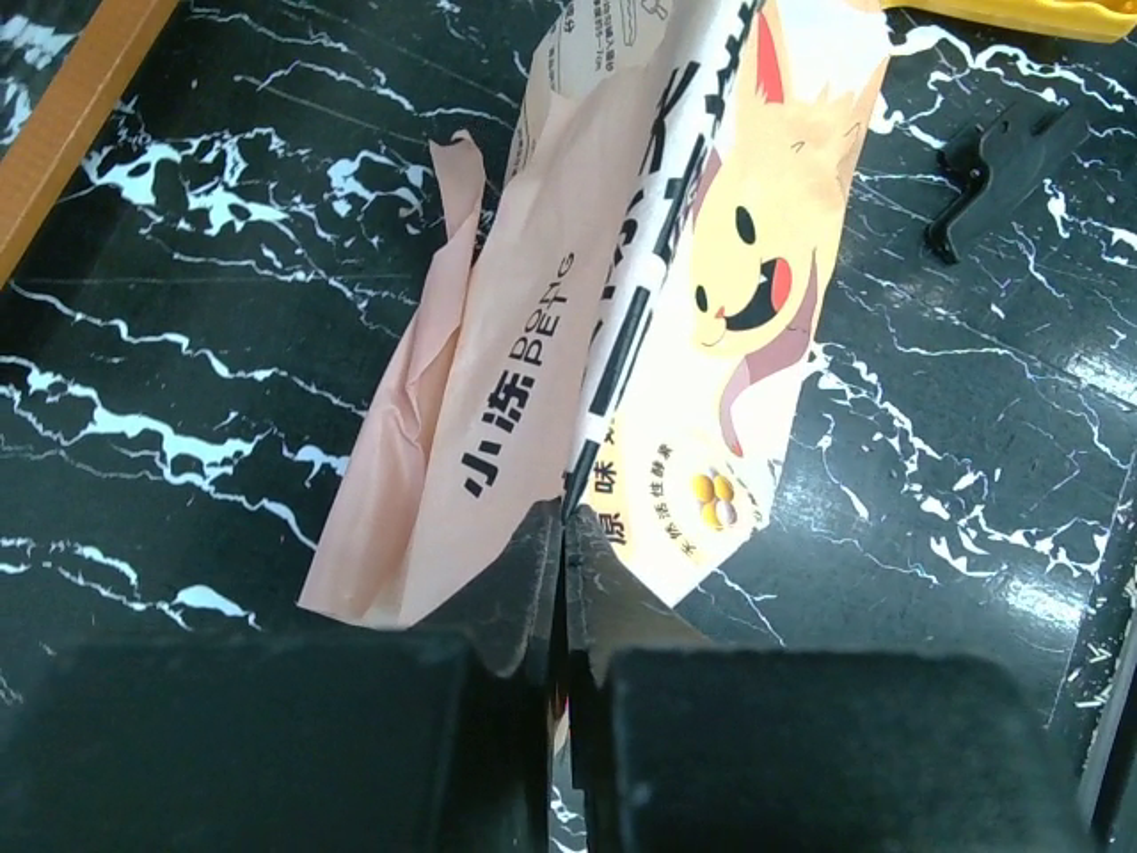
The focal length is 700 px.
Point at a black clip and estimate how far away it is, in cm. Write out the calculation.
Pixel: (1001, 160)
Opposite edges: (958, 134), (1025, 198)
Apparent size = sqrt((1025 - 958)**2 + (198 - 134)**2) = 93 px
Actual size ~ 4.4 cm
Distance from the camera = focal length * actual size / apparent size = 700 * 4.4 / 93 = 33.1 cm
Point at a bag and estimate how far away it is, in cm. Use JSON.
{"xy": [610, 365], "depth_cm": 13.1}
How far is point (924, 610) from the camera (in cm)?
31.2
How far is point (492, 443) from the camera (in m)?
0.17
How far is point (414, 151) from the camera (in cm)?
29.8
